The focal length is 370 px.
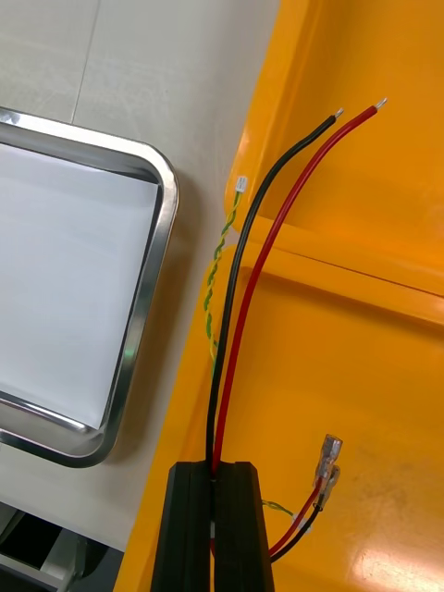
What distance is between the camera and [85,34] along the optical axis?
286mm

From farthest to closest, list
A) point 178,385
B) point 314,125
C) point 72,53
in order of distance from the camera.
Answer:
point 72,53 > point 314,125 > point 178,385

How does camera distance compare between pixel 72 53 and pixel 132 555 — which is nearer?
pixel 132 555

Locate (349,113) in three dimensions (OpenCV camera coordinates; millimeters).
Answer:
(98, -133, 263)

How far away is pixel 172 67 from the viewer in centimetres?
27.9

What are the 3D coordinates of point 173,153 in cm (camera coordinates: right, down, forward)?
(-3.2, -11.2, 28.6)

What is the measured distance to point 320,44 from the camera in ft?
0.858

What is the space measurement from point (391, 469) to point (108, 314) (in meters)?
0.257

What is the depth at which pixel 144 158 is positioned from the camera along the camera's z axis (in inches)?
10.07

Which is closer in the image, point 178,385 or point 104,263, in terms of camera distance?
point 178,385

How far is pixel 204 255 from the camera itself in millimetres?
290

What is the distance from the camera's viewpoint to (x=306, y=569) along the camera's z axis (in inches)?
11.80

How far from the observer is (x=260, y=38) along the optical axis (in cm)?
26.8

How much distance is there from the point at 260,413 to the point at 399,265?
157mm

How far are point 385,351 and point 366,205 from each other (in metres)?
0.110

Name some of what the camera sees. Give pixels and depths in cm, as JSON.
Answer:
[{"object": "metal tray", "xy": [143, 304], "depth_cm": 26.8}, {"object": "yellow bin", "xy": [371, 371], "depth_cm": 27.8}]

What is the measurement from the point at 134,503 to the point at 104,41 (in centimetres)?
38.8

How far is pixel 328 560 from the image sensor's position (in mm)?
296
